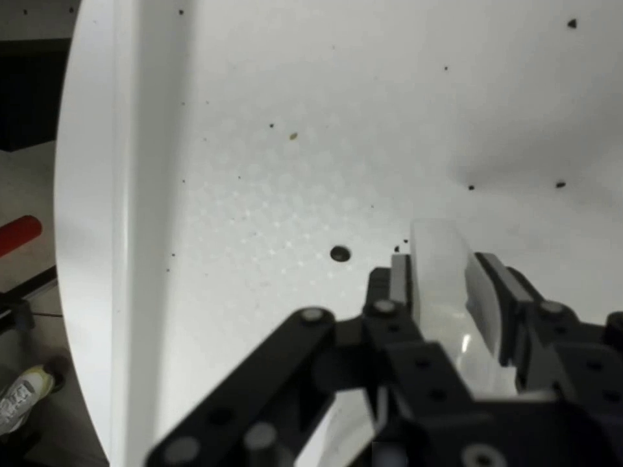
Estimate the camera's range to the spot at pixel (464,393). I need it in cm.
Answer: 8.7
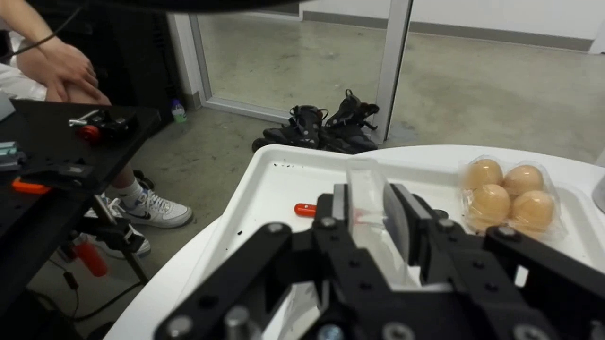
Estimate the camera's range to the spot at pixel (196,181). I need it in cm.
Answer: 155.0
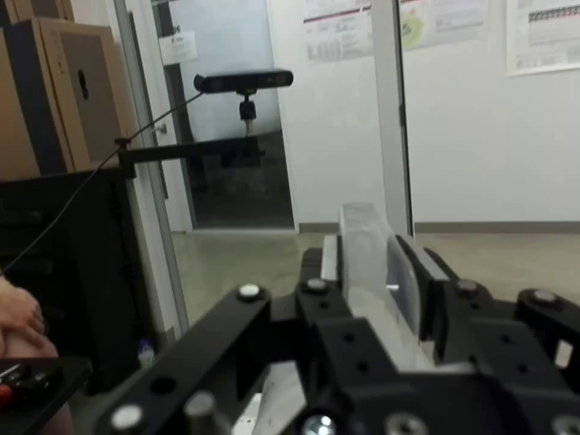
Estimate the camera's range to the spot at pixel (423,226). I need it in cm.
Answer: 309.7
